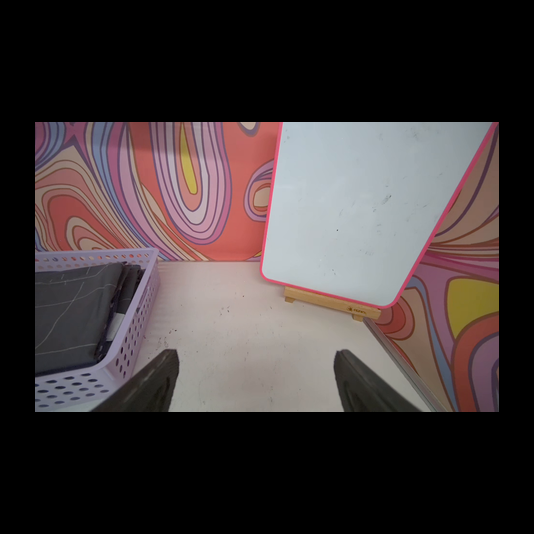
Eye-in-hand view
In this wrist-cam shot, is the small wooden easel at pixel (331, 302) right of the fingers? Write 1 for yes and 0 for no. 1
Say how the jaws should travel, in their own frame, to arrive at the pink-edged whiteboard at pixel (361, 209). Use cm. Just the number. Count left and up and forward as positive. (-17.2, 4.5, 23.2)
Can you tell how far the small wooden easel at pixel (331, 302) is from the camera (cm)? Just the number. 34.6
